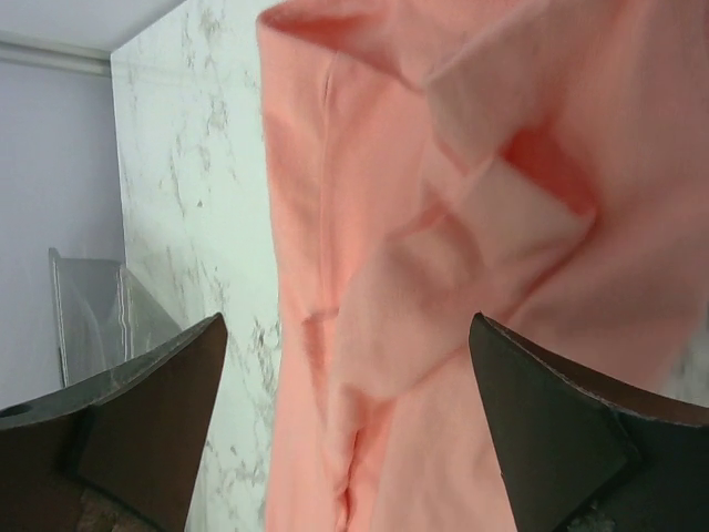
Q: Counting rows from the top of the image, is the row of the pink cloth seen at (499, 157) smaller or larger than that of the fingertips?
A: Smaller
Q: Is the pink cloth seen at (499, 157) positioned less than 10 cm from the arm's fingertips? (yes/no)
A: Yes
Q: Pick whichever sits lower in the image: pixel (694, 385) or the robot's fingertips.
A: Pixel (694, 385)
